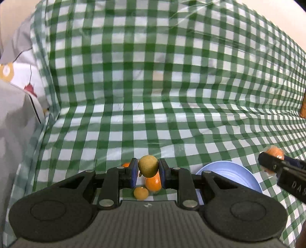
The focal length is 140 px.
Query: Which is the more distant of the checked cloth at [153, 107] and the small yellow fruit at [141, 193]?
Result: checked cloth
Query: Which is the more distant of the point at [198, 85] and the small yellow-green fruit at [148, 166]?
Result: point at [198, 85]
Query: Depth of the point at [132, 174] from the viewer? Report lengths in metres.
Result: 0.101
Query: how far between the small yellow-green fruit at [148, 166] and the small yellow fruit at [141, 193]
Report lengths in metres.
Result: 0.138
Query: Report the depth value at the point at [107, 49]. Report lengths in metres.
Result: 0.349
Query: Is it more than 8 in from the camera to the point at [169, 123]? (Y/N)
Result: Y
